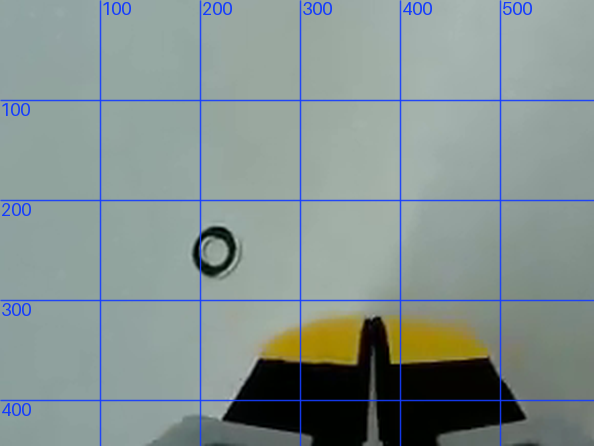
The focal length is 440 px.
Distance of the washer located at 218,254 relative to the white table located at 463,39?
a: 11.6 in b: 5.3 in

b: 5.3 in

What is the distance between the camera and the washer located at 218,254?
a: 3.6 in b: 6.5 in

b: 6.5 in

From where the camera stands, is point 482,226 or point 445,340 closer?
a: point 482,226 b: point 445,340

b: point 445,340

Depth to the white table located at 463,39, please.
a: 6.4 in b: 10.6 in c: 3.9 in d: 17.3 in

a: 6.4 in

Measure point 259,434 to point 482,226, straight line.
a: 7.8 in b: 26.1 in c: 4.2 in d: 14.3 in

c: 4.2 in

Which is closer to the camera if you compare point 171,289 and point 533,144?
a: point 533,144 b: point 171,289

a: point 533,144

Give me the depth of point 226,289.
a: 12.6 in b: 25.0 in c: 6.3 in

c: 6.3 in

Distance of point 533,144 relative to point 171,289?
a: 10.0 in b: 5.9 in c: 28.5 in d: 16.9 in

b: 5.9 in

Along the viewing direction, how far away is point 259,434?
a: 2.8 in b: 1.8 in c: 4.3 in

a: 2.8 in

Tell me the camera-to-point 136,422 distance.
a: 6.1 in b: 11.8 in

a: 6.1 in

